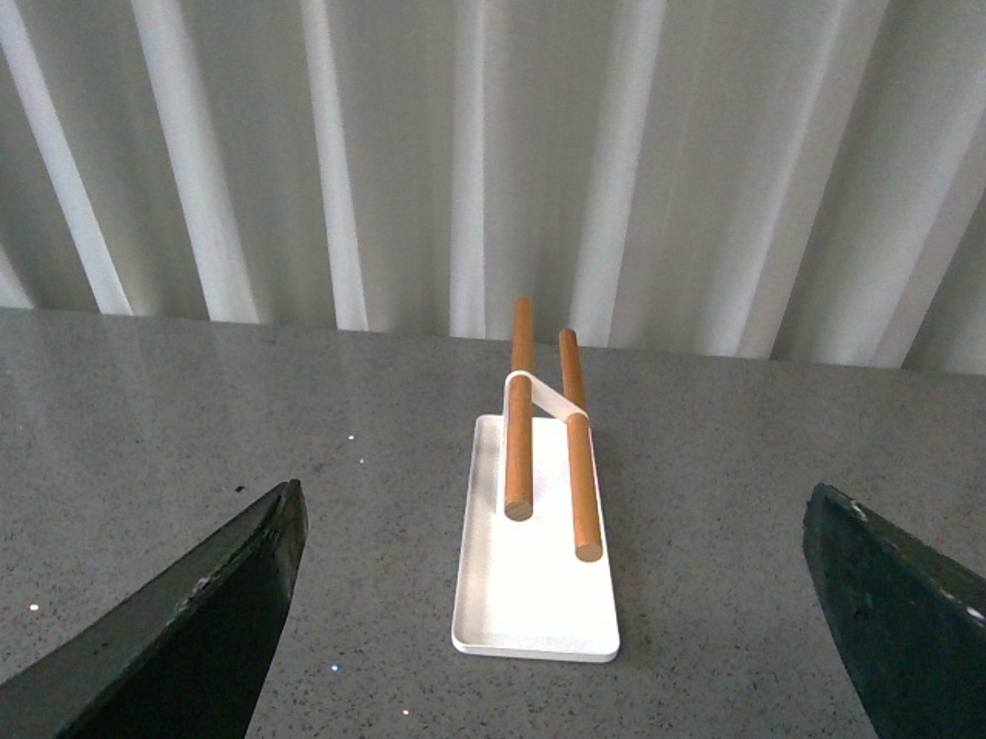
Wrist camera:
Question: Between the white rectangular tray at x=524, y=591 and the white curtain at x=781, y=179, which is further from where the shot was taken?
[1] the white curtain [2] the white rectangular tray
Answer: 1

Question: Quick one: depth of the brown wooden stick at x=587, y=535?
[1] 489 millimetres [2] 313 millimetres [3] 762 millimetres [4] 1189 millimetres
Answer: 2

